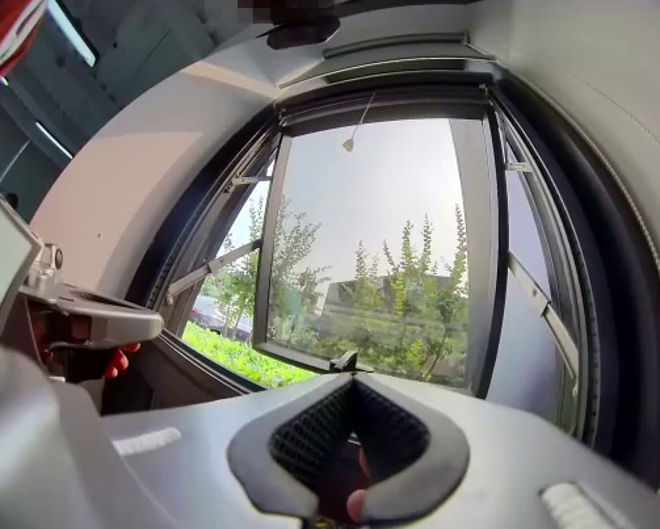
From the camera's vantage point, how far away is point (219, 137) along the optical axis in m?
0.47

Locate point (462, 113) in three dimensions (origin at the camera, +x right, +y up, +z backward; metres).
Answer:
(0.363, 0.441, -0.418)

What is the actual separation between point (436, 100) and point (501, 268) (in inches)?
19.18

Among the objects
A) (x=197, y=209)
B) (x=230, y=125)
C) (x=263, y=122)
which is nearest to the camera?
(x=197, y=209)

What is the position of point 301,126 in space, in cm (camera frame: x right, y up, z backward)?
(-11.0, 48.2, -62.8)

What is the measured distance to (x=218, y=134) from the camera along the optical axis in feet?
1.52

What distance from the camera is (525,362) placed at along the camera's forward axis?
0.27 meters

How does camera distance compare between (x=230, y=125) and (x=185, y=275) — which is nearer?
(x=185, y=275)

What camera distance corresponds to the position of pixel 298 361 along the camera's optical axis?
1.761 ft

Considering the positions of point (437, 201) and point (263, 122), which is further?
point (263, 122)

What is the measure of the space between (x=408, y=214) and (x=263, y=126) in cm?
52.7

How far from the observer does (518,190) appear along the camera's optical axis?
301 millimetres

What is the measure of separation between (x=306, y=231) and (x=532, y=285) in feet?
1.88

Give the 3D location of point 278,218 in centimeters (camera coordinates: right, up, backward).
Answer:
(-17.2, 15.4, -65.9)

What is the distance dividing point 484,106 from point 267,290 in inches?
33.69

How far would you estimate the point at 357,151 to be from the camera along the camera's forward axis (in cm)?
56.3

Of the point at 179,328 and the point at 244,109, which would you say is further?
the point at 244,109

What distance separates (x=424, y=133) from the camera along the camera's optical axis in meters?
0.48

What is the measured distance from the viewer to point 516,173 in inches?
11.83

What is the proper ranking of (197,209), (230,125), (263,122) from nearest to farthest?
(197,209), (230,125), (263,122)

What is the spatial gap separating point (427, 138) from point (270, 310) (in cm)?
71.7

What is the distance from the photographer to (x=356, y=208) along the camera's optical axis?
551mm

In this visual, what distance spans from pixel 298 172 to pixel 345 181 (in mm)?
181
